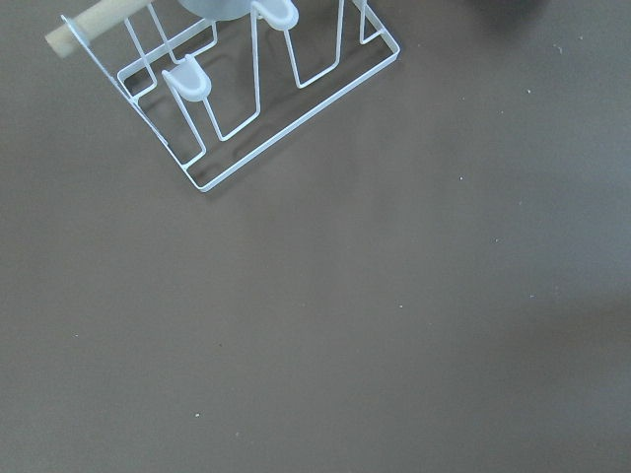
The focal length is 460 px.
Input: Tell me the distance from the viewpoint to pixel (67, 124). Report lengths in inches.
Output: approx. 16.2 inches
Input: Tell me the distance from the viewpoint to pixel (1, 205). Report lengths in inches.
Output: approx. 15.8 inches
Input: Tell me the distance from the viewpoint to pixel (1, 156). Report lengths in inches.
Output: approx. 16.0 inches
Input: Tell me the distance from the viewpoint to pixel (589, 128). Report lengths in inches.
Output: approx. 17.3 inches
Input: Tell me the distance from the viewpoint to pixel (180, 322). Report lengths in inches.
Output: approx. 15.8 inches
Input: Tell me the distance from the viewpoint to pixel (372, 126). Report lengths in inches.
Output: approx. 16.8 inches
